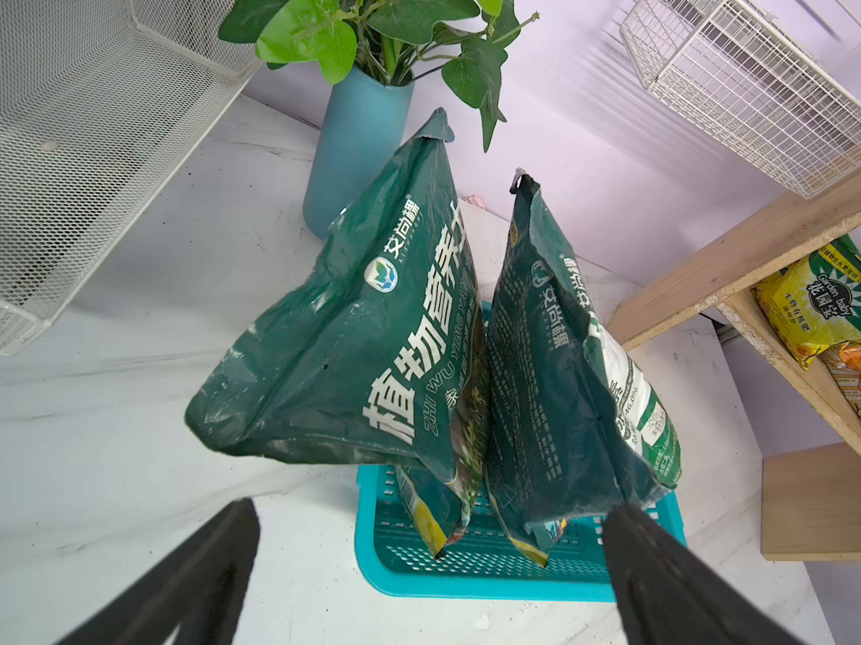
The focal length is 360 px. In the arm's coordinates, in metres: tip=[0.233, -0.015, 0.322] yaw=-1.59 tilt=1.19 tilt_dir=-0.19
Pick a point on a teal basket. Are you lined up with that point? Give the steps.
Teal basket: at (479, 570)
Spot straight below the gripper: (305, 600)
Offset right in the image ≈ 0.123 m
Offset up in the image ≈ 0.016 m
Image right, in the arm's axes = (cos(yaw), sin(yaw)) = (cos(-1.59), sin(-1.59)) = (-0.019, -1.000)
Image up, in the arm's axes = (-sin(yaw), cos(yaw)) = (1.000, -0.019)
Move = offset right × image right + offset up × image up = 0.123 × (-0.019, -1.000) + 0.016 × (1.000, -0.019) = (0.014, -0.123) m
New position = tip + move = (0.233, -0.015) + (0.014, -0.123) = (0.247, -0.138) m
Length of the move = √(0.014² + (-0.123)²) = 0.124 m
Lined up (within 0.02 m)? 0.124 ≥ 0.02, so no
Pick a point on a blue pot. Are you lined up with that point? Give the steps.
Blue pot: at (364, 122)
Spot straight below the gripper: (305, 600)
Offset right in the image ≈ -0.047 m (as if seen from straight overhead; perspective puts the point's pixel right of the landing spot)
Offset up in the image ≈ 0.341 m
Image right, in the arm's axes = (cos(yaw), sin(yaw)) = (cos(-1.59), sin(-1.59)) = (-0.019, -1.000)
Image up, in the arm's axes = (-sin(yaw), cos(yaw)) = (1.000, -0.019)
Move = offset right × image right + offset up × image up = -0.047 × (-0.019, -1.000) + 0.341 × (1.000, -0.019) = (0.342, 0.041) m
New position = tip + move = (0.233, -0.015) + (0.342, 0.041) = (0.575, 0.026) m
Length of the move = √(0.342² + 0.041²) = 0.344 m
Lined up (within 0.02 m)? 0.344 ≥ 0.02, so no
